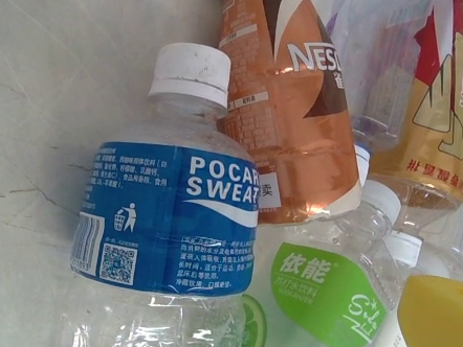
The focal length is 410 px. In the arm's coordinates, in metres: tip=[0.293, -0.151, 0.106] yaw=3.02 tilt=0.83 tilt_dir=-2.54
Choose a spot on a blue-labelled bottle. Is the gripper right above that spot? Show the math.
Blue-labelled bottle: at (161, 256)
Where the gripper would land: (98, 261)
Error right in the picture ≈ 0.015 m
Error up in the picture ≈ 0.002 m
Picture right, in the arm's axes = (cos(yaw), sin(yaw)) = (cos(3.02), sin(3.02)) = (-0.993, 0.121)
Picture up, in the arm's axes = (-sin(yaw), cos(yaw)) = (-0.121, -0.993)
Move = error right × picture right + error up × picture up = 0.015 × (-0.993, 0.121) + 0.002 × (-0.121, -0.993) = (-0.015, 0.000) m
Target = tip + move = (0.293, -0.151) + (-0.015, 0.000) = (0.278, -0.151) m
Length of the move = √((-0.015)² + 0.000²) = 0.015 m
Lined up (within 0.02 m)? 0.015 < 0.02, so yes
